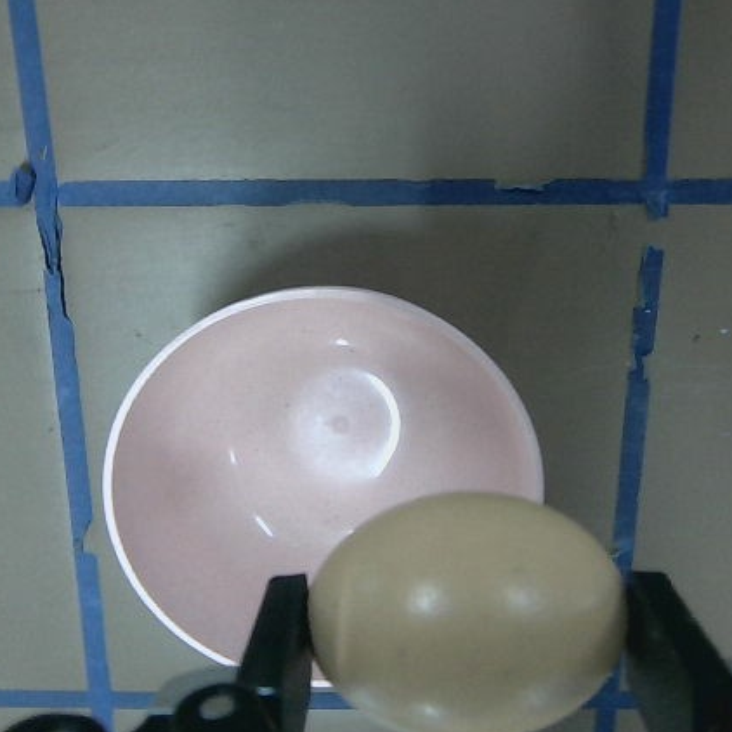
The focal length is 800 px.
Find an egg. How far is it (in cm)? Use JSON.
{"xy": [469, 611], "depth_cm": 13.1}
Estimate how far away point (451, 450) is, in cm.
32.4
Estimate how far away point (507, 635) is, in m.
0.130
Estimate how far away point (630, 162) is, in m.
0.312
